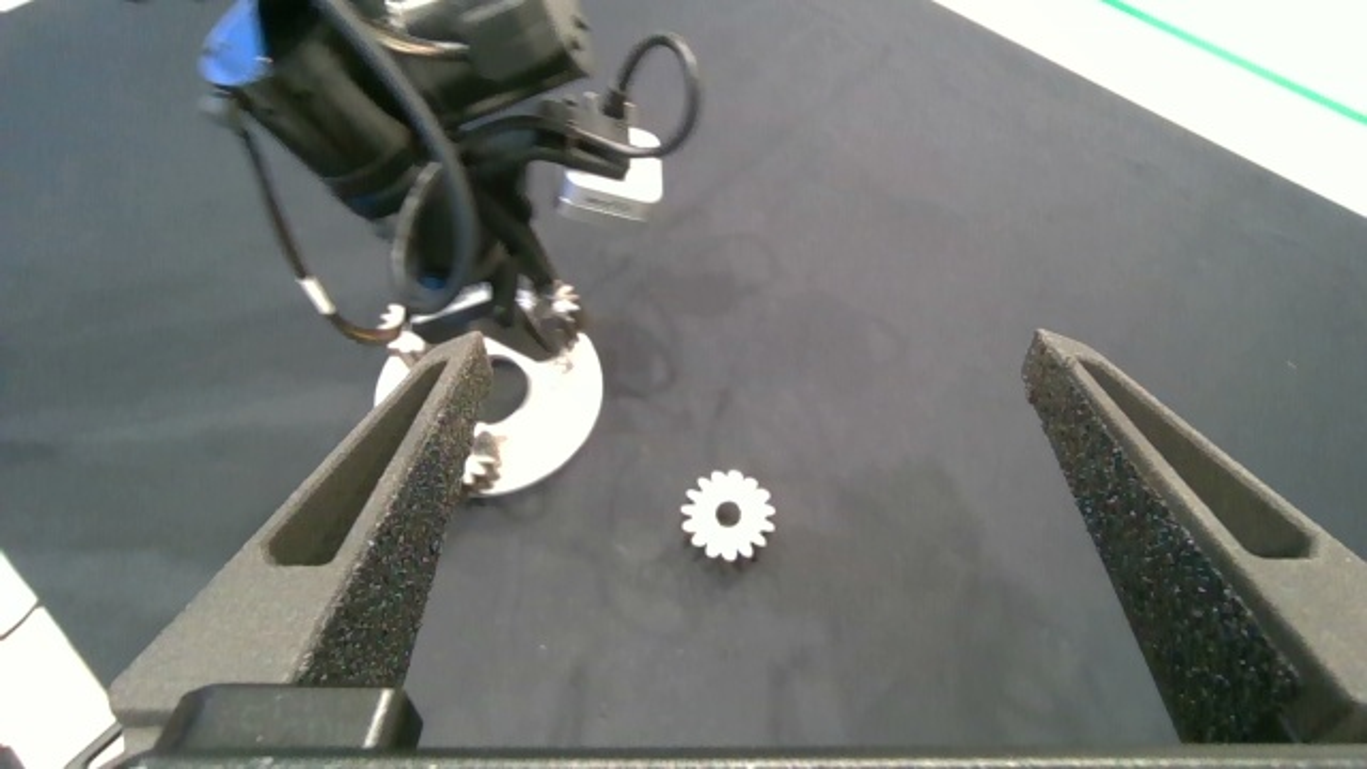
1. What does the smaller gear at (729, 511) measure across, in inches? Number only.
2.0
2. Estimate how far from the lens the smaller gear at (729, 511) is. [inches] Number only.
15.9
